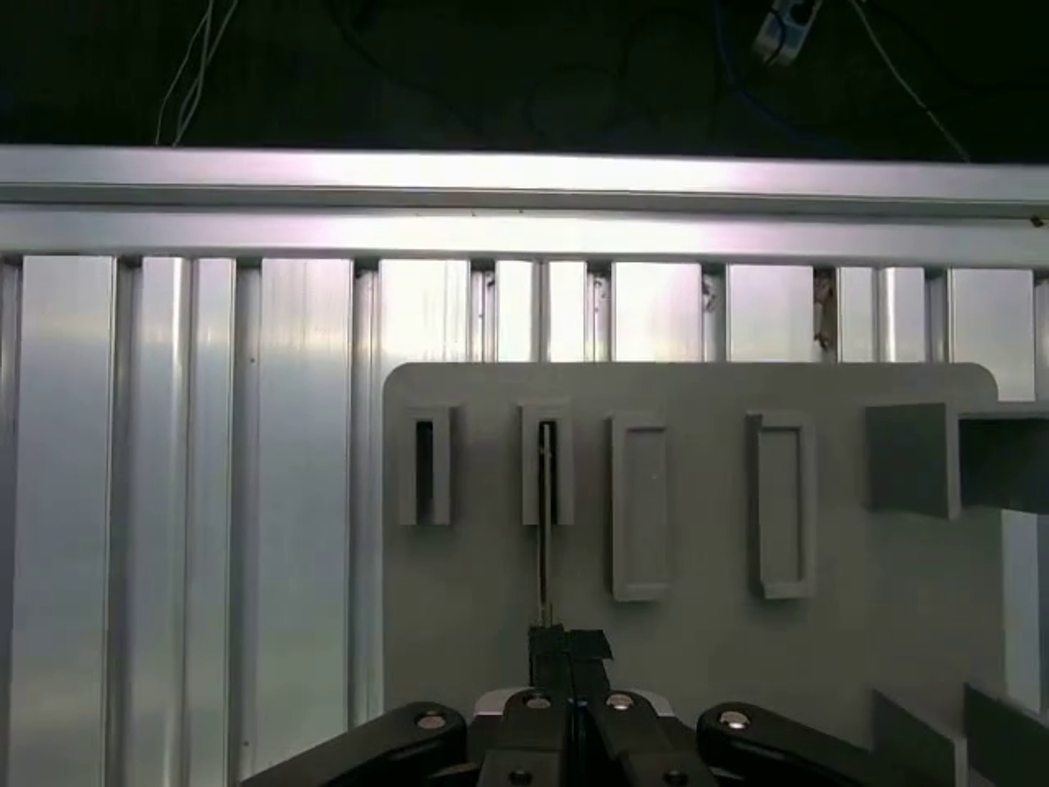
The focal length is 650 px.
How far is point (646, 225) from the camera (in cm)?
22.6
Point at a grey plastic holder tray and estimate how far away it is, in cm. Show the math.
Position in the image: (730, 558)
Endpoints: (384, 567), (1000, 567)
Span in pixels = 1000 − 384 = 616 px
Real span ≈ 20.7 cm
Depth = focal length × real span / span in pixels = 650 × 20.7 / 616 = 21.8 cm
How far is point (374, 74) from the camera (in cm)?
105.9
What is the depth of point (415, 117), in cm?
105.9
